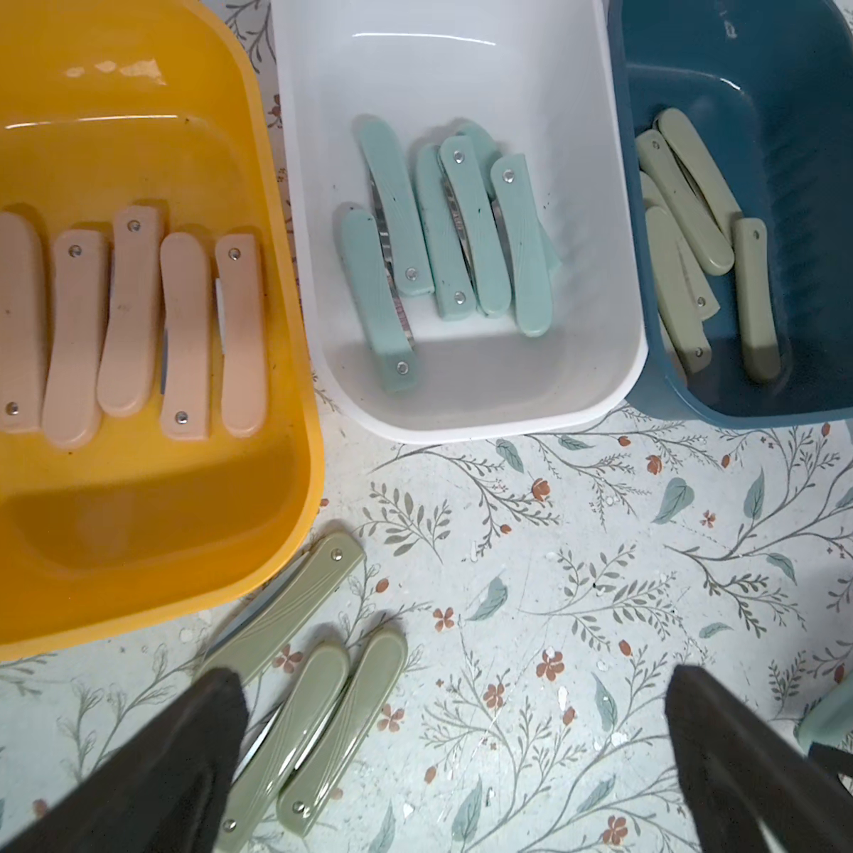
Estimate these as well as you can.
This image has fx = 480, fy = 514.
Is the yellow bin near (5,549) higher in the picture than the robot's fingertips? yes
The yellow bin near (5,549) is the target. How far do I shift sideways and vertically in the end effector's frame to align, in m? left by 0.21 / down by 0.06
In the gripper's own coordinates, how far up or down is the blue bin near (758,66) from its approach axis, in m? up by 0.14
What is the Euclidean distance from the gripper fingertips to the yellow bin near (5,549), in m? 0.25
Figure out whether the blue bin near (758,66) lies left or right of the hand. right
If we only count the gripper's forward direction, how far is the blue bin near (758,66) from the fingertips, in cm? 31
